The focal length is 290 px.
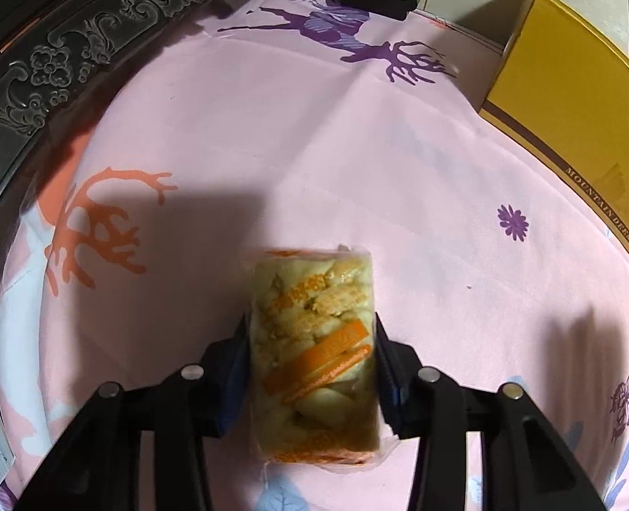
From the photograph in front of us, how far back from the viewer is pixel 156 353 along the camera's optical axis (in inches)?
4.76

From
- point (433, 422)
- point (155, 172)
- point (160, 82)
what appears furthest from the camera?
point (160, 82)

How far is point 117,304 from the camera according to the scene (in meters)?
0.13

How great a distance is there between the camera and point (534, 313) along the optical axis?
0.13 meters

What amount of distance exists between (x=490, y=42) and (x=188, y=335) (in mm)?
465

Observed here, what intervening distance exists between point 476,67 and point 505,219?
7.52 inches

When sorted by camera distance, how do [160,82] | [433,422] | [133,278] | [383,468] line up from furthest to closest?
[160,82] > [133,278] > [383,468] > [433,422]

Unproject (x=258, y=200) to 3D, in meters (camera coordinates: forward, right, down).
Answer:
(0.153, -0.030, -0.030)

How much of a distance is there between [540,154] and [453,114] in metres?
0.08

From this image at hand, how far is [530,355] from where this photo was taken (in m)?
0.12

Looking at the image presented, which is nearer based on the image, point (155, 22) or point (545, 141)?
point (155, 22)

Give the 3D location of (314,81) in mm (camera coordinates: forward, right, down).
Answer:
(193, 0, -131)

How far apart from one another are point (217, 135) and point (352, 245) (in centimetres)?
11.1

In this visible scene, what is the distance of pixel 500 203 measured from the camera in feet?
0.53

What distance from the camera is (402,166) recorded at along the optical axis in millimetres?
165

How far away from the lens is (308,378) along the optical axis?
0.09 m

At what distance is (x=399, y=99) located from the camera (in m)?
0.19

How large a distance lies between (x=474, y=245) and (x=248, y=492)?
174mm

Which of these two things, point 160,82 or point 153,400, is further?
point 160,82

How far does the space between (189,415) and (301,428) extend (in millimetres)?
44

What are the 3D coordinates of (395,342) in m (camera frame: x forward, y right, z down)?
(0.099, 0.029, 0.031)

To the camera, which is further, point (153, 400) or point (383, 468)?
point (383, 468)

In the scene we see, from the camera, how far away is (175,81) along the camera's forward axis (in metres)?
0.19
